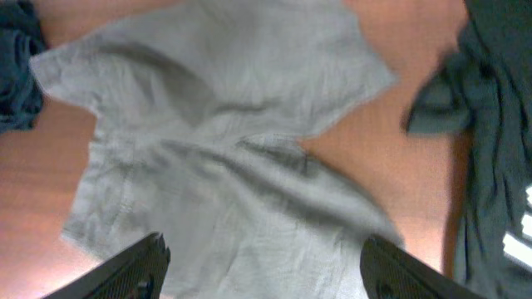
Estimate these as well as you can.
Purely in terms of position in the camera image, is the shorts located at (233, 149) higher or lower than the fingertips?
higher
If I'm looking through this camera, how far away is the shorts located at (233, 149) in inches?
approximately 17 inches
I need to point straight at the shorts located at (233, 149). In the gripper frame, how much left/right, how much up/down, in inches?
left by 2 inches, then down by 4 inches
